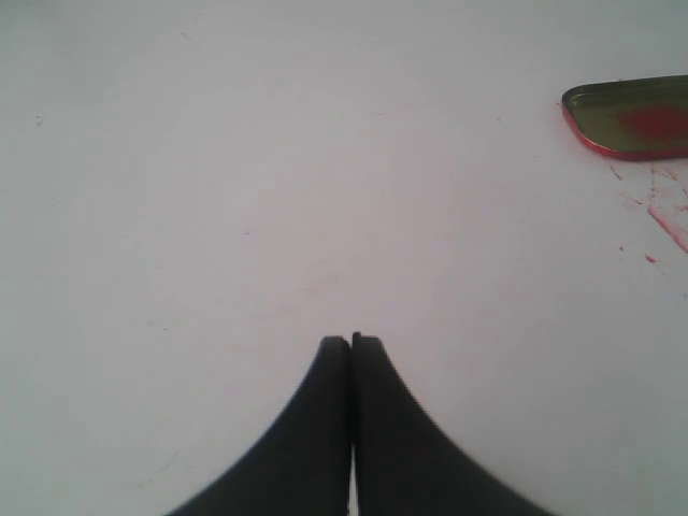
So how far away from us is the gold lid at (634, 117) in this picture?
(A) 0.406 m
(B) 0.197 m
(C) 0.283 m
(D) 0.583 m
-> (A)
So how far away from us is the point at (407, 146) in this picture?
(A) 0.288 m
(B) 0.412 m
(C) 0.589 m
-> (B)
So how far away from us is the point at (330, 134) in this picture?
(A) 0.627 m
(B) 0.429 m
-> (B)
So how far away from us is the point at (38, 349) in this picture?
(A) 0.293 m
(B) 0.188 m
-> (A)
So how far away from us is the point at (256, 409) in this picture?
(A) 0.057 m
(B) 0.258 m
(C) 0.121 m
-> (B)
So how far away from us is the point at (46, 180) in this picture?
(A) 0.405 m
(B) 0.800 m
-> (A)
